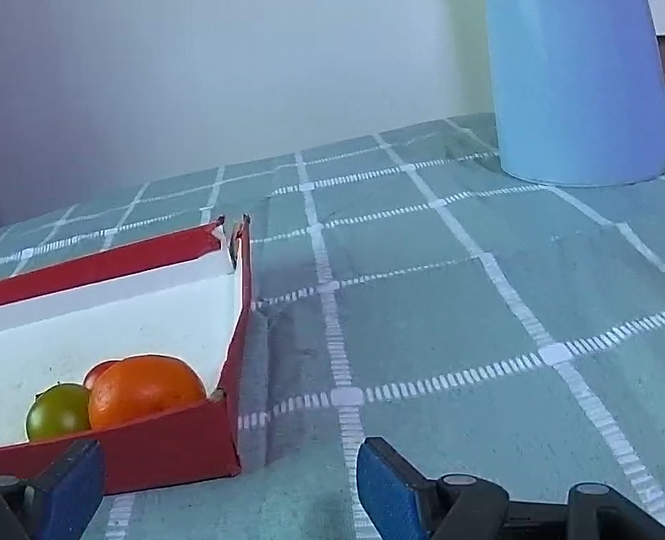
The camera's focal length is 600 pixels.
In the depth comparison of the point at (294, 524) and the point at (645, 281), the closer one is the point at (294, 524).
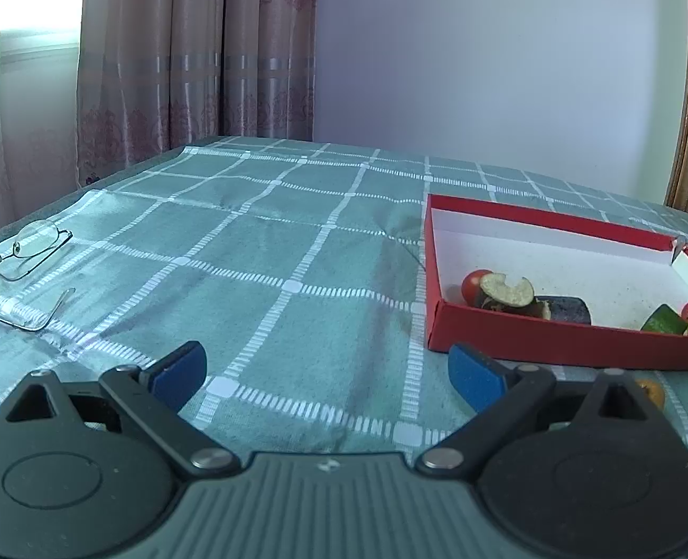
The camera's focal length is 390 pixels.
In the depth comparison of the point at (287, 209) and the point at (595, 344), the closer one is the point at (595, 344).
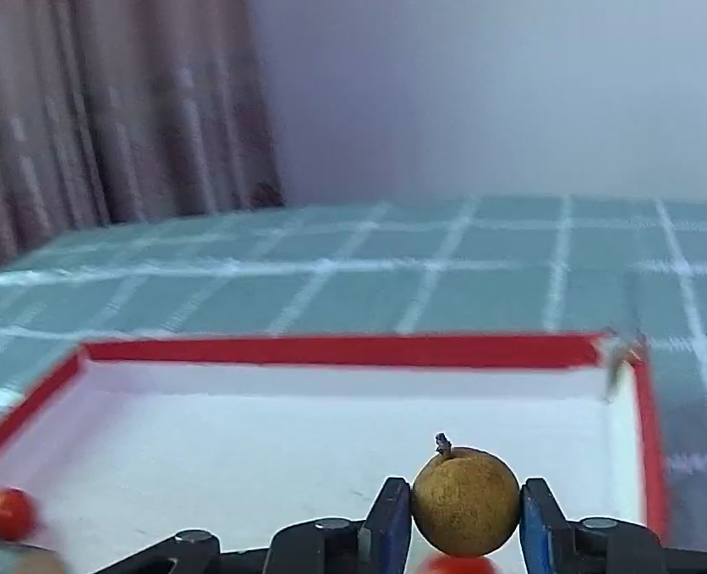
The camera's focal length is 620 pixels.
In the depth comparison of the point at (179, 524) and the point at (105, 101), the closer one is the point at (179, 524).
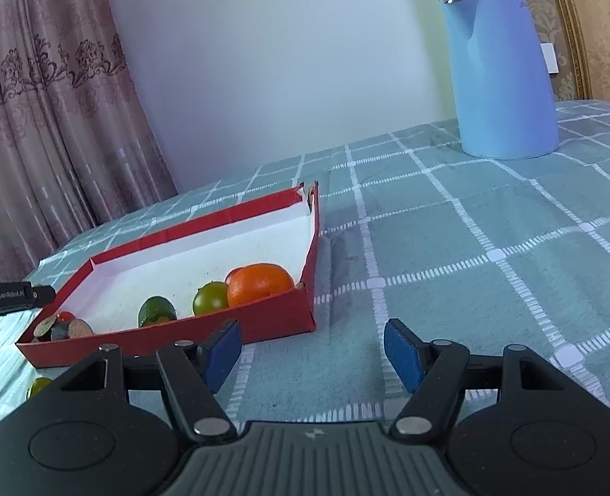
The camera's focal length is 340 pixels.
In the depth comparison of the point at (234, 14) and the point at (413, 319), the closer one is the point at (413, 319).
